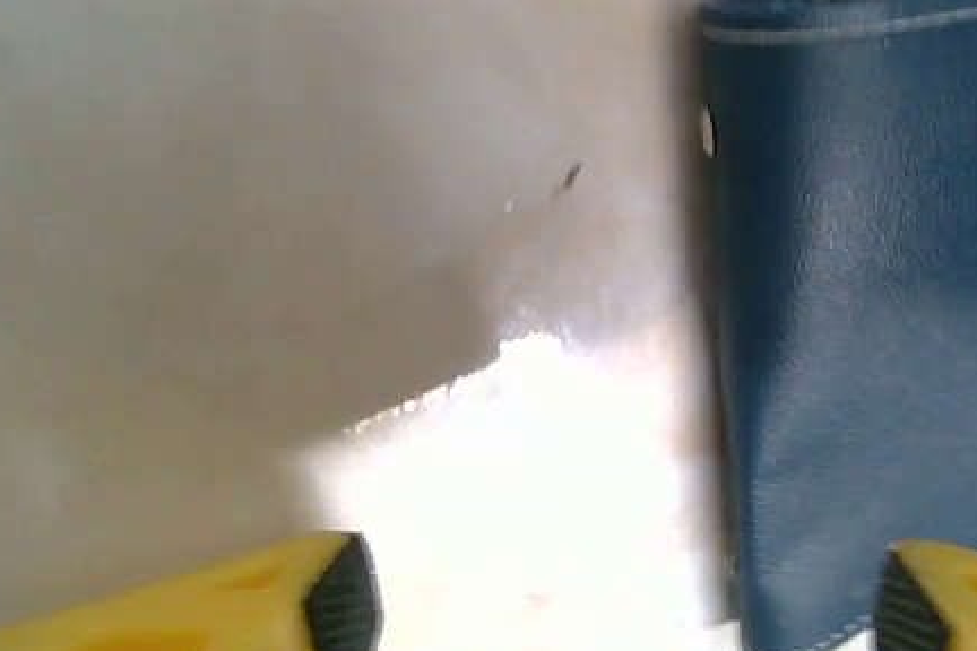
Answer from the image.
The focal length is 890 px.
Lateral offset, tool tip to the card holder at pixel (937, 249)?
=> Right: 0.043 metres
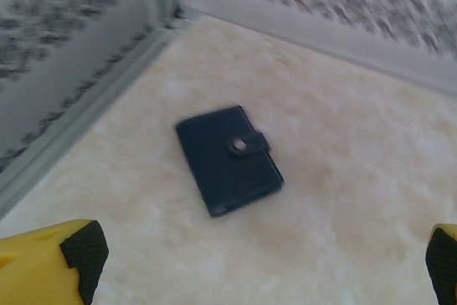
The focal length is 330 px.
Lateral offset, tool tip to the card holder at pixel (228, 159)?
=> Left: 0.035 metres
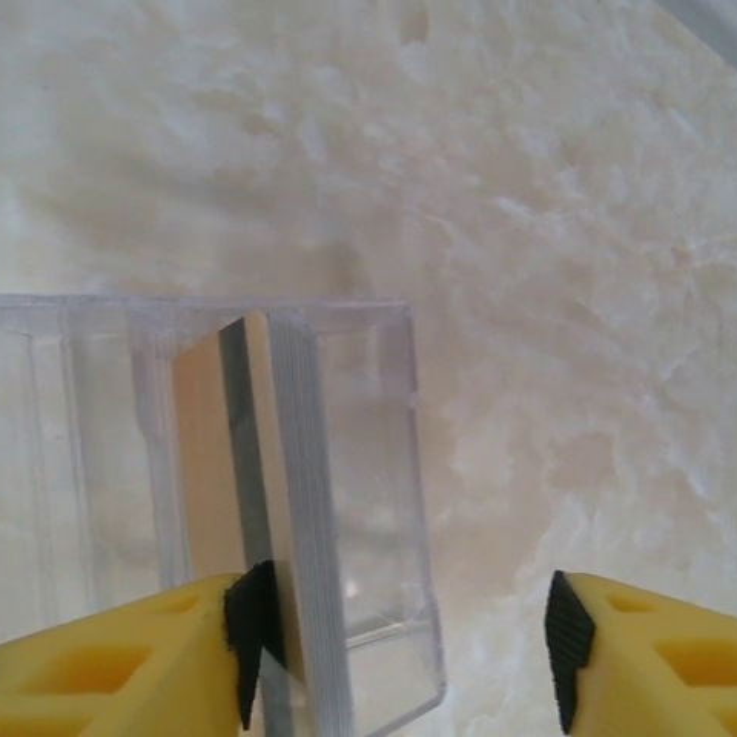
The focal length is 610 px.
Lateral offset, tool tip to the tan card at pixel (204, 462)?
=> Left: 0.038 metres
